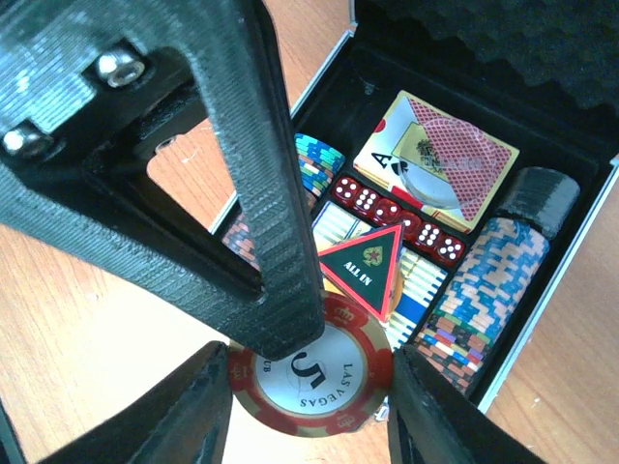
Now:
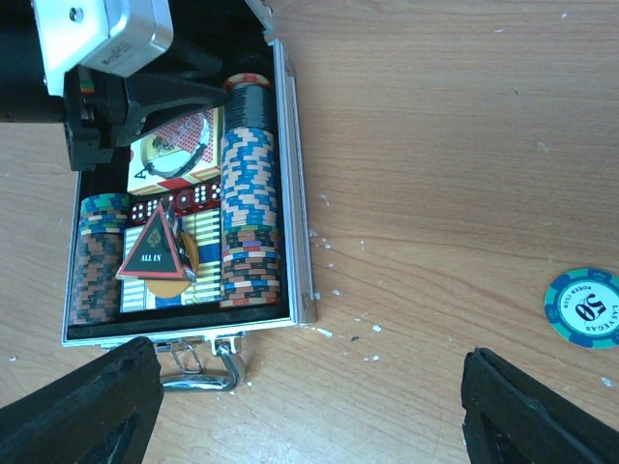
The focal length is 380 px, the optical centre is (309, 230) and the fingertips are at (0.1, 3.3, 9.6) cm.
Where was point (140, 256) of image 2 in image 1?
[346, 261]
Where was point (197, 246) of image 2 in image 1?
[403, 292]
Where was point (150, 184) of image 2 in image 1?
[385, 178]
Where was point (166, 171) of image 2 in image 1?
[417, 188]
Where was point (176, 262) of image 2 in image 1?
[385, 304]
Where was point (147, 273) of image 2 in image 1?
[344, 284]
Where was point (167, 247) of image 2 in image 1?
[383, 281]
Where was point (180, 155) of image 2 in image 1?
[443, 186]
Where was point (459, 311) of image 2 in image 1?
out of view
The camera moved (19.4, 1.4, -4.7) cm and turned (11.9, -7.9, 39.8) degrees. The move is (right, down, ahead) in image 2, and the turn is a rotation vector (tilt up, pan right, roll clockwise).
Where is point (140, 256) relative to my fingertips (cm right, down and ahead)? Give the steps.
In image 1: (346, 261)
Lens distortion: small
Without the rotation = (346, 261) rotated by (-11.9, 7.9, -39.8) degrees = (437, 287)
Parallax in x = 437 - 140 = 297 px
Pixels from centre = 437 - 309 = 128 px
Depth = (focal length · move right - pixels from centre · move ahead) / parallax = (380 · 19.4 - 128 · (-4.7)) / 297 = (7372 - (-601.6)) / 297 = 7973.6 / 297 = 26.8 cm
Right of the camera = (x - centre x) · depth / focal length = (140 - 309) · 26.8 / 380 = -11.9 cm
Down from the camera = (y - centre y) · depth / focal length = (256 - 230) · 26.8 / 380 = 1.8 cm
Offset = (right, down, depth) - fingertips = (-11.9, 1.8, 26.8) - (0.1, 3.3, 9.6) = (-12.0, -1.5, 17.2) cm
Between the fingers? no
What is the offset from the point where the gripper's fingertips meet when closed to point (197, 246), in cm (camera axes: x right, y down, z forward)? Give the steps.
In image 1: (403, 292)
Lens distortion: small
Without the rotation = (403, 292) rotated by (-11.9, 7.9, -39.8) degrees = (509, 274)
Parallax in x = 509 - 197 = 312 px
Pixels from centre = 509 - 309 = 200 px
Depth = (focal length · move right - pixels from centre · move ahead) / parallax = (380 · 19.4 - 200 · (-4.7)) / 312 = (7372 - (-940)) / 312 = 8312 / 312 = 26.6 cm
Right of the camera = (x - centre x) · depth / focal length = (197 - 309) · 26.6 / 380 = -7.8 cm
Down from the camera = (y - centre y) · depth / focal length = (246 - 230) · 26.6 / 380 = 1.1 cm
Offset = (right, down, depth) - fingertips = (-7.8, 1.1, 26.6) - (0.1, 3.3, 9.6) = (-7.9, -2.2, 17.0) cm
Between the fingers? no
